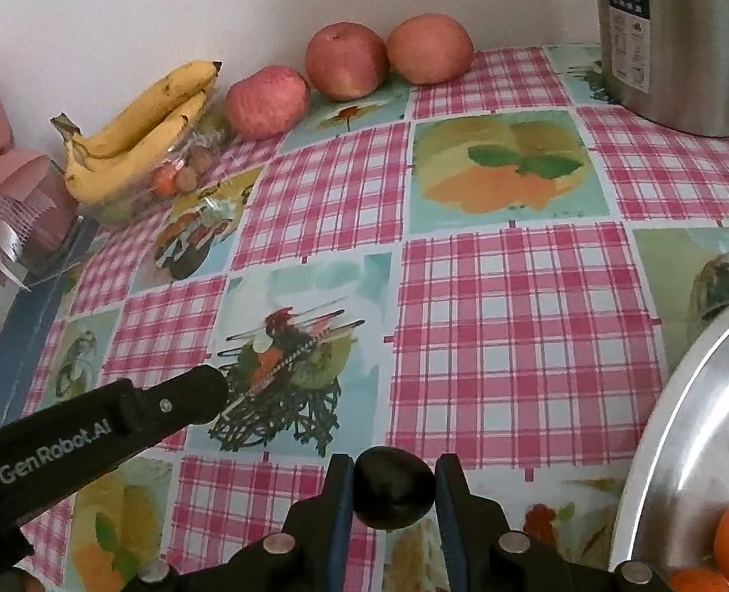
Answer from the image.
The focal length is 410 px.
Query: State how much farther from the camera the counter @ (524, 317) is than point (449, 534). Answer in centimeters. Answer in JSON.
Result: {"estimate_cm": 9.2}
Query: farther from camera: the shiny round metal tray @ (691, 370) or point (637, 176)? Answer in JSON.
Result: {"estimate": "point (637, 176)"}
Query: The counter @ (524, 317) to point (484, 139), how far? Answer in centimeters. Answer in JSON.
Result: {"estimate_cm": 13.7}
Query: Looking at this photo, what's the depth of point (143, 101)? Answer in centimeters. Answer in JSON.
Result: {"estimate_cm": 34.0}
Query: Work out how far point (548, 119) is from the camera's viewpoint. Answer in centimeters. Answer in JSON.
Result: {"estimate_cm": 24.5}
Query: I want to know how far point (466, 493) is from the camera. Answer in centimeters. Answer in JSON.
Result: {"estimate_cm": 9.0}
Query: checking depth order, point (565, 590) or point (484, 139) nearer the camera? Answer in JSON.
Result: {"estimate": "point (565, 590)"}
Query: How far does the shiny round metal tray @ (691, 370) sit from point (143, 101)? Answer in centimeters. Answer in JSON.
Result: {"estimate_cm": 46.7}
